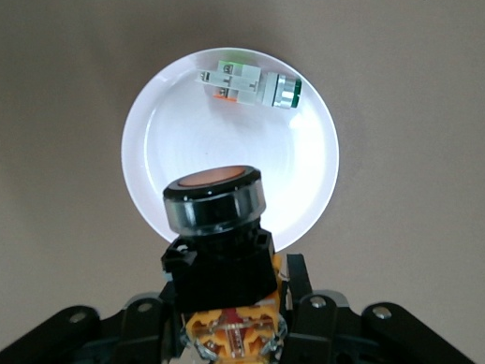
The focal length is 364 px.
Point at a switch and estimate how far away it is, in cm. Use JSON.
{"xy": [213, 228], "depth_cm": 11.4}
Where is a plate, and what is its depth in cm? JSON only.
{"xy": [157, 149], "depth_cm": 32.3}
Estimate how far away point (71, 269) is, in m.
0.34
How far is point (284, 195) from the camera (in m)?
0.33
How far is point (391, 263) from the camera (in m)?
0.34
